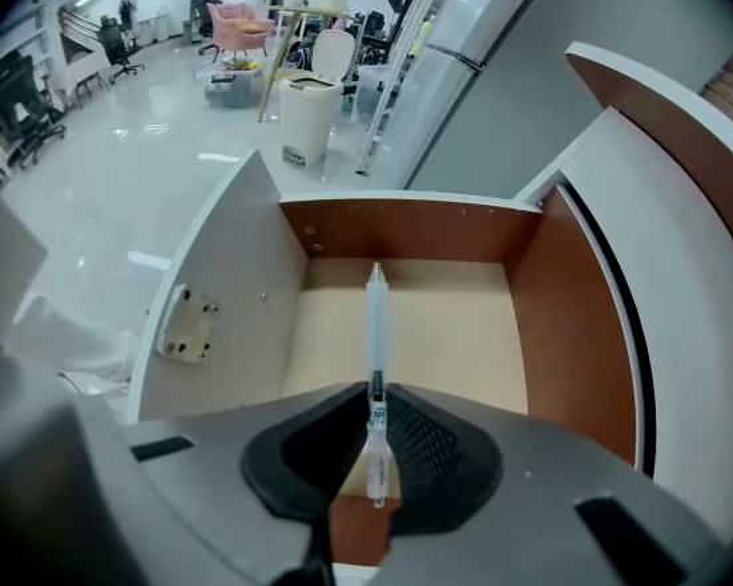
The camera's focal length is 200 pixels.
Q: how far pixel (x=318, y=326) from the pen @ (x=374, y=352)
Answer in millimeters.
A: 136 mm.
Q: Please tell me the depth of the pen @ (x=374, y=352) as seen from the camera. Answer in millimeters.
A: 120 mm.
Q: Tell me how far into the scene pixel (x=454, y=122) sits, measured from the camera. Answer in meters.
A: 0.313 m.
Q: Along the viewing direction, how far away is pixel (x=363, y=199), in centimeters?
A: 17.8 cm.
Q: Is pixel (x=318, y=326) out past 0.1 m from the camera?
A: Yes.
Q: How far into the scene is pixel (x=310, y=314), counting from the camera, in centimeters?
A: 24.8 cm.
